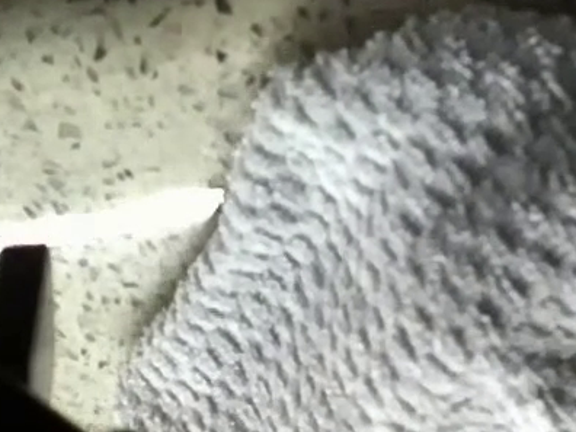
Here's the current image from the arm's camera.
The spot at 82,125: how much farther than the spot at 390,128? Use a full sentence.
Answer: The depth of the spot at 82,125 exceeds that of the spot at 390,128 by 3.5 centimetres.
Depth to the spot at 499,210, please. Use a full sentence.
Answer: The estimated depth of the spot at 499,210 from the camera is 17.0 centimetres.
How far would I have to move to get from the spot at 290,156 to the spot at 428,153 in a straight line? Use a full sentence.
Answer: The spot at 290,156 and the spot at 428,153 are 2.6 centimetres apart.
